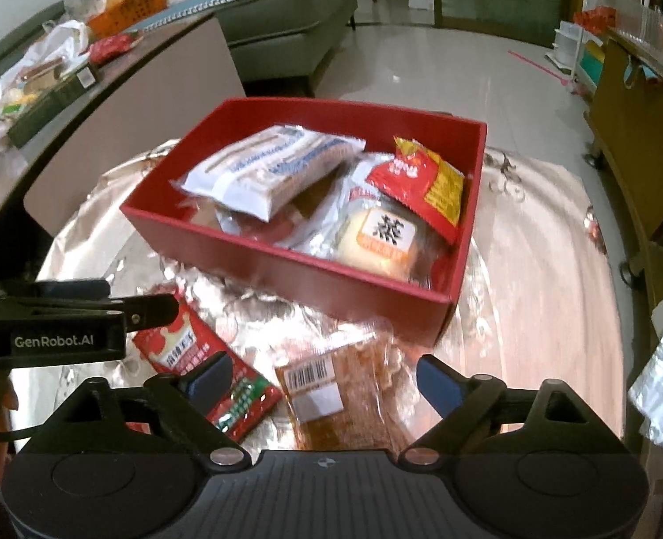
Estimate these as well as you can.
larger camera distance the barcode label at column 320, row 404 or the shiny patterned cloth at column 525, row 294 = the shiny patterned cloth
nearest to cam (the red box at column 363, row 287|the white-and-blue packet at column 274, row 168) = the red box
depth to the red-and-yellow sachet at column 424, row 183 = 0.234 metres
